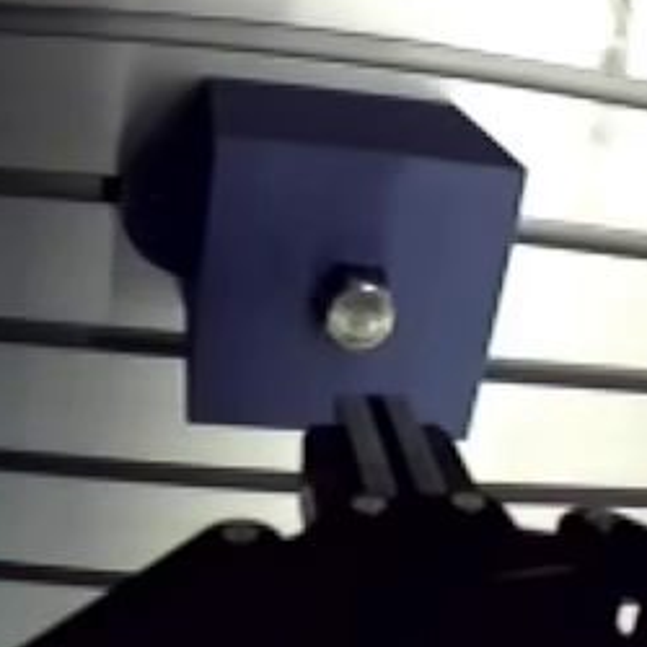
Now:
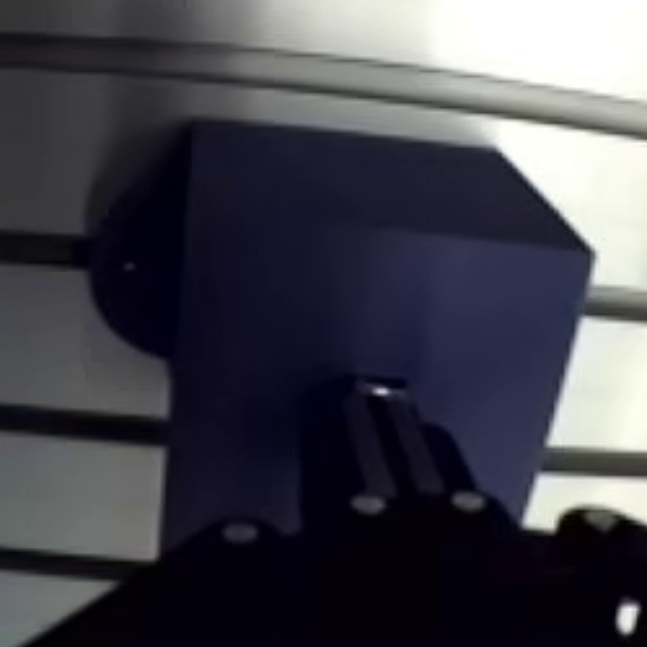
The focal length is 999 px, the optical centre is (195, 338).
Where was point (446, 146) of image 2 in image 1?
[412, 100]
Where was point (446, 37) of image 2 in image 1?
[411, 14]
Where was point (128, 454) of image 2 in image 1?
[153, 364]
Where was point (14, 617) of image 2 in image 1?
[41, 517]
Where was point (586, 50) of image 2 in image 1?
[525, 24]
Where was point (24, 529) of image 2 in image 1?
[54, 434]
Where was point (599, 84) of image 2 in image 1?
[536, 51]
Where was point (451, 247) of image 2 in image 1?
[417, 166]
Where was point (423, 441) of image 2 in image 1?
on the gripper
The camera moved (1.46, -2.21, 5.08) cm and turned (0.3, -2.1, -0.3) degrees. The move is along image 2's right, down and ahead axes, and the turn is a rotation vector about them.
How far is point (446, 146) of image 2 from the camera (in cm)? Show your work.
In image 1: (412, 100)
Lens distortion: too large to triangulate
Depth by eye ≈ 22.6 cm
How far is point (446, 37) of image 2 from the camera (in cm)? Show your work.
In image 1: (411, 14)
Lens distortion: too large to triangulate
Depth by eye ≈ 21.9 cm
